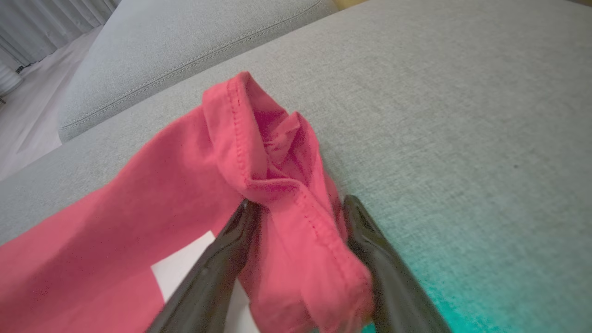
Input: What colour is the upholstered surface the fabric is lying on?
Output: The upholstered surface is grey, with a teal glow near the bottom.
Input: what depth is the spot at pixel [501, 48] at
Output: 14.0 cm
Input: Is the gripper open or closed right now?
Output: Partly closed, around bunched cloth
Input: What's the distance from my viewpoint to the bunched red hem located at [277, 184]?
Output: 8.9 cm
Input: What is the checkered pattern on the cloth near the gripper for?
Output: The cloth isn't checkered; it is plain apart from a white patch.
